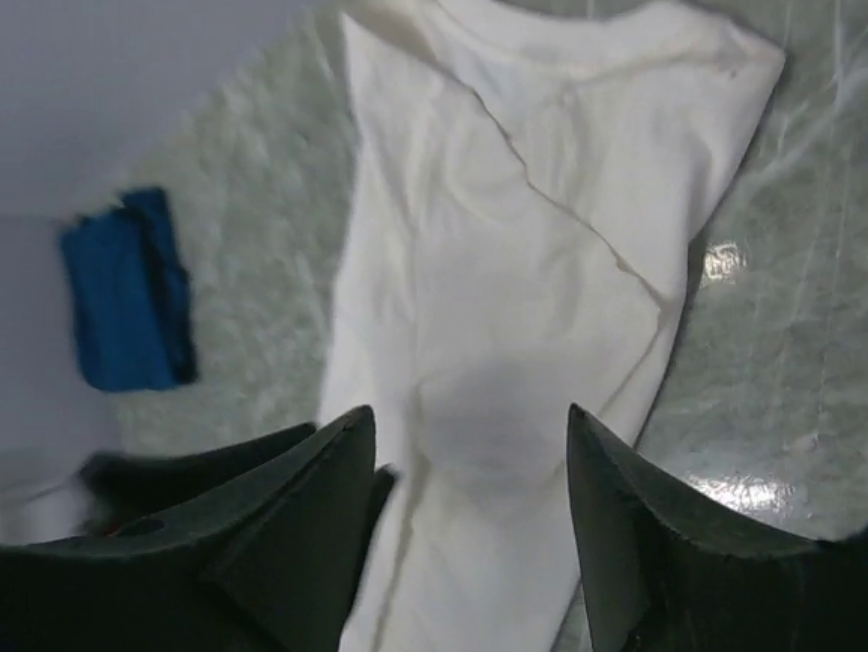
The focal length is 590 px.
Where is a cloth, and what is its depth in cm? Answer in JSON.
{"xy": [125, 274], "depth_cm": 61.5}
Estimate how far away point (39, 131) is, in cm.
55.2
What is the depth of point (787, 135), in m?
0.262
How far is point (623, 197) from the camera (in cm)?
31.2
